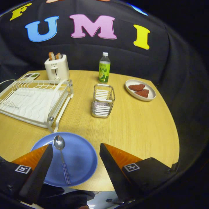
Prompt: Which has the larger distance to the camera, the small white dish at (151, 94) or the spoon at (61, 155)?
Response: The small white dish.

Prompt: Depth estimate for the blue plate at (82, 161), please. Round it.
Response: About 9 in.

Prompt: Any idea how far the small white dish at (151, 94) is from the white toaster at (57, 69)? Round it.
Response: About 22 in.

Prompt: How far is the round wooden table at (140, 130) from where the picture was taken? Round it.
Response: About 13 in.

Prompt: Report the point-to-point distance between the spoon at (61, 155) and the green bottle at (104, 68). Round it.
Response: About 19 in.

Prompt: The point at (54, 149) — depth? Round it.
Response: About 9 in.

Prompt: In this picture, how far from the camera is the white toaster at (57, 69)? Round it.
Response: About 17 in.

